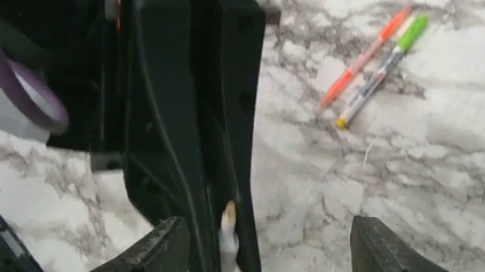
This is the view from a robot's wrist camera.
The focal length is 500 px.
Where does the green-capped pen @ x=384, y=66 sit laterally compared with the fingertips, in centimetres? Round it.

Right: 10 centimeters.

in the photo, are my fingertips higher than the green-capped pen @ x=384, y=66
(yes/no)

No.

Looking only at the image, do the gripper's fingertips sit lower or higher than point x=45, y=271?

Higher.

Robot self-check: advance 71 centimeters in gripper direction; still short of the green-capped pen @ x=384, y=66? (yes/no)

No.

